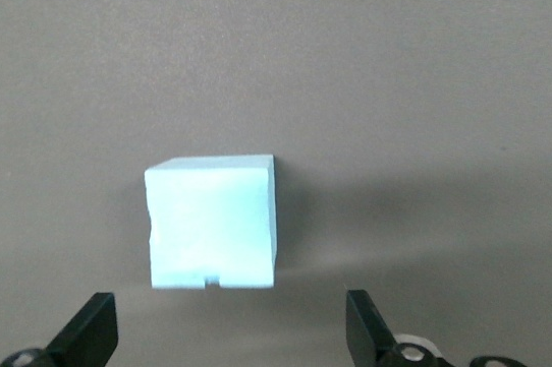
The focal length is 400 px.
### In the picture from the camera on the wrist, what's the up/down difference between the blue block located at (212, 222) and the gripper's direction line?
3.3 cm up

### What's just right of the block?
Its dark shadow.

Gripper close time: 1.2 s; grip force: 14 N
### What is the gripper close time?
The gripper close time is 1.2 s.

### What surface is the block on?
A plain grey surface.

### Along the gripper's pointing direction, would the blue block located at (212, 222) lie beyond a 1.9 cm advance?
yes

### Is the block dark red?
No, it's pale blue.

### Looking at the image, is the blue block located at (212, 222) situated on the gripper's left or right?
left

